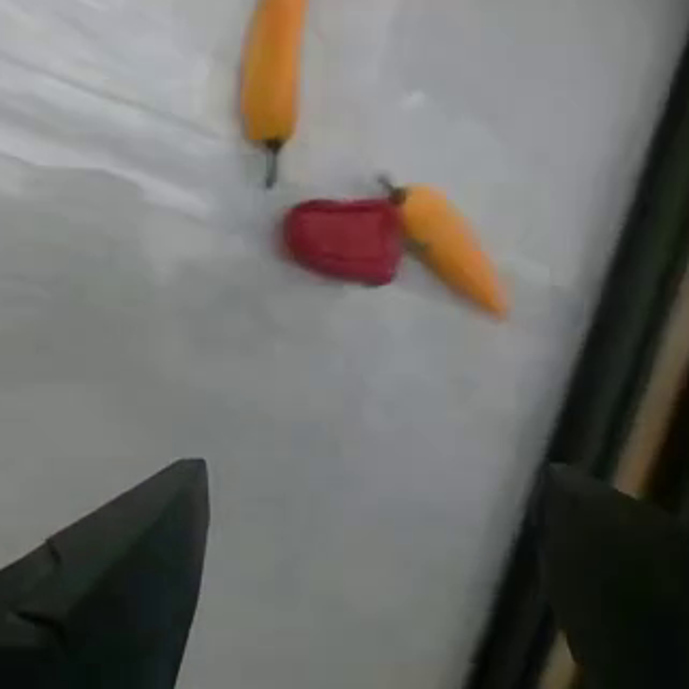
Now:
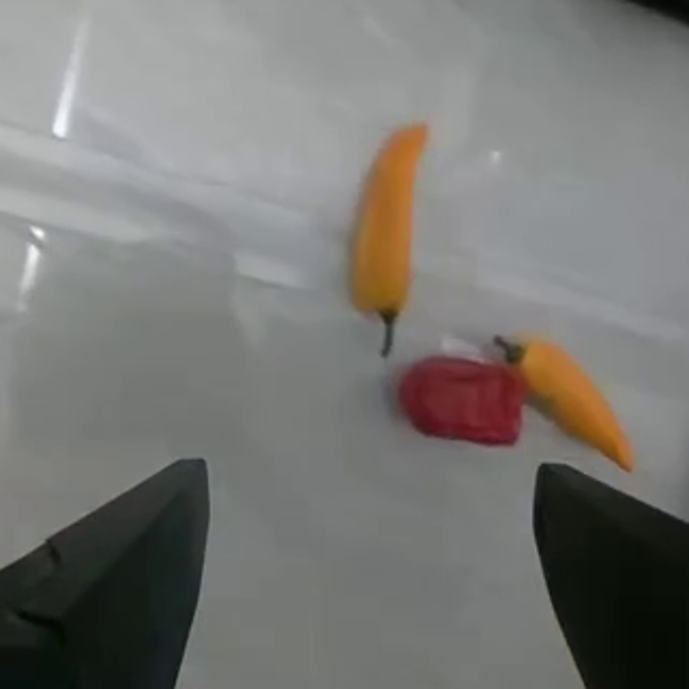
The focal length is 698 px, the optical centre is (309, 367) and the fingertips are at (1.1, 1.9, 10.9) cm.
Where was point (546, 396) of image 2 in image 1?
[424, 242]
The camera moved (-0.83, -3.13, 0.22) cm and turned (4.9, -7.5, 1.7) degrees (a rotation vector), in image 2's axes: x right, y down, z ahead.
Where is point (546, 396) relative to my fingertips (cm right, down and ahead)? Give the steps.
In image 1: (424, 242)
Lens distortion: small
Corrected for the turn = (424, 242) rotated by (-4.9, 7.5, -1.7) degrees = (516, 295)
Parallax in y = 295 − 396 = -101 px
Pixels from centre = 295 − 367 = -72 px
Depth = (focal length × move down − pixels from centre × move ahead) ÷ parallax = (698 × (-3.13) − (-72) × 0.22) ÷ (-101) = (-2184.74 − (-15.84)) ÷ (-101) = -2168.9 ÷ (-101) = 21.5 cm
Right of the camera = (x − centre x) × depth ÷ focal length = (546 − 309) × 21.5 ÷ 698 = 7.3 cm
Down from the camera = (y − centre y) × depth ÷ focal length = (396 − 367) × 21.5 ÷ 698 = 0.9 cm
Offset = (right, down, depth) − fingertips = (7.3, 0.9, 21.5) − (1.1, 1.9, 10.9) = (6.2, -1.0, 10.6) cm
If I closed now, would that point be between the fingertips? no
